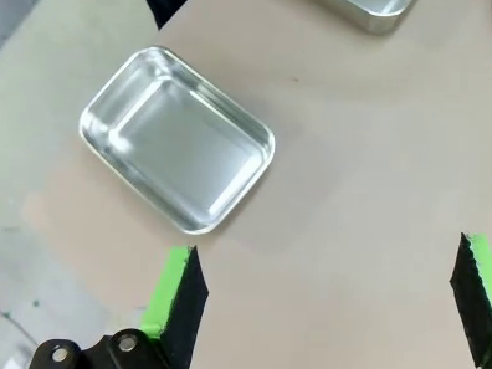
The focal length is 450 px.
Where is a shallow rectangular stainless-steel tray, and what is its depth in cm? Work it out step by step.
Location: (163, 127)
Opposite edges: (110, 80), (243, 195)
Size in the image = √((243 - 110)² + (195 - 80)²) = 176 px
Physical size ≈ 19.1 cm
Depth = focal length · physical size / size in the image = 450 · 19.1 / 176 = 48.8 cm
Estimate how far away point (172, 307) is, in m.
0.11
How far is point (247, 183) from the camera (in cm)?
45.9
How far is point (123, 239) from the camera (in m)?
0.46
